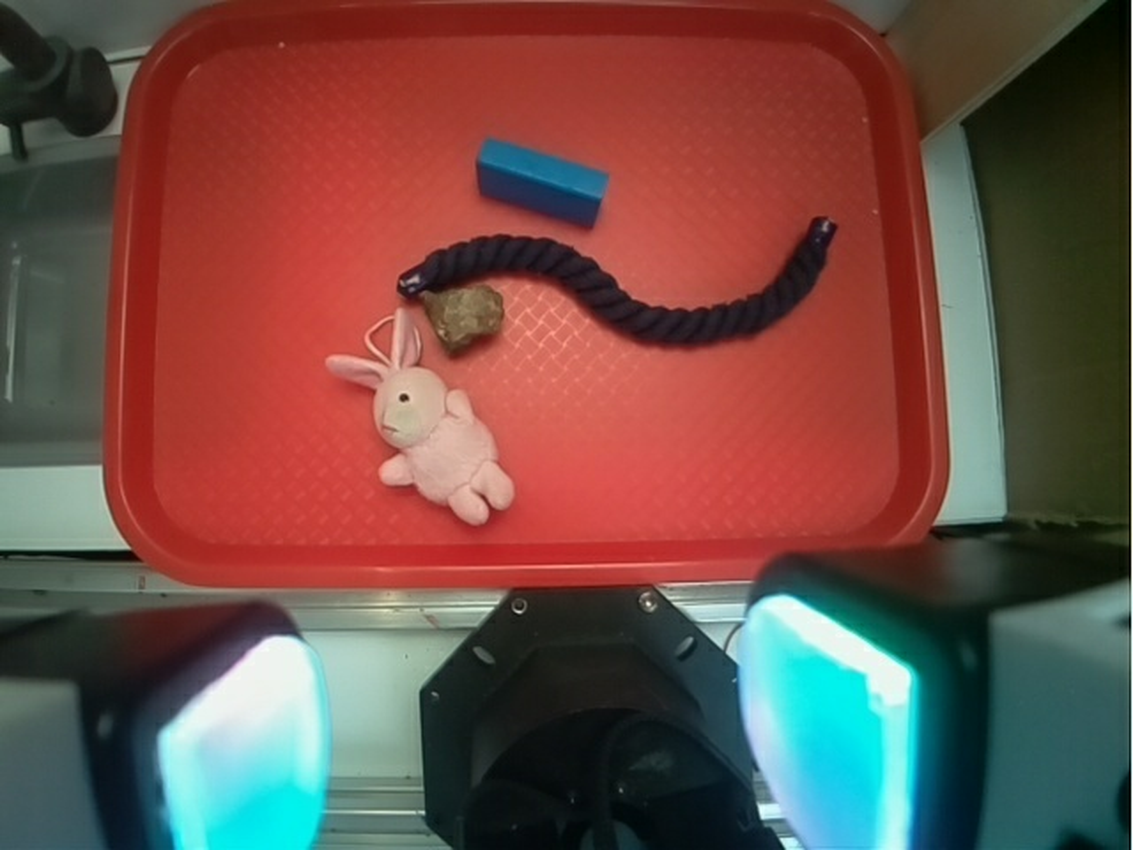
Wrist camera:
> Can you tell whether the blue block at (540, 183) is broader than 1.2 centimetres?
Yes
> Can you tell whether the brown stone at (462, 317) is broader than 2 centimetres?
Yes
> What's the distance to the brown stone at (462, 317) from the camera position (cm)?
About 26.7 centimetres.
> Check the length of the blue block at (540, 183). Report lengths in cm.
Best guess, 5.9 centimetres.
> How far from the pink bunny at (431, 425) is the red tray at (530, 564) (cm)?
About 7.7 centimetres.
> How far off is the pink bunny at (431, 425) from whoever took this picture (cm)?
It's roughly 25.4 centimetres from the lens.
